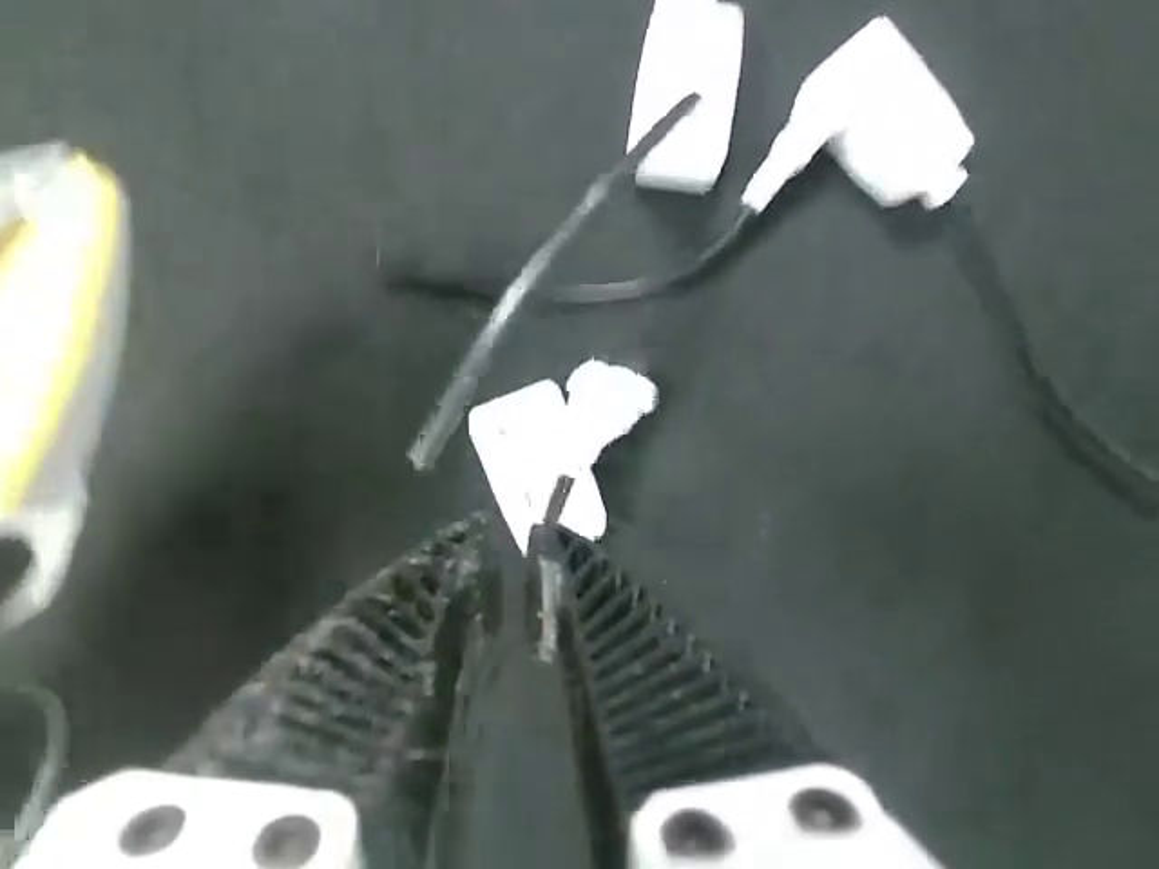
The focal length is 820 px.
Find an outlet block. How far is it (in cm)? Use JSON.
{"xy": [689, 69], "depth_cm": 23.7}
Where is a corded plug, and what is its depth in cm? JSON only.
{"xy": [888, 133], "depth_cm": 23.7}
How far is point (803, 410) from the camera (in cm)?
26.8
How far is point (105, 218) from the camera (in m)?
0.159
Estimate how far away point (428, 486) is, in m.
0.267
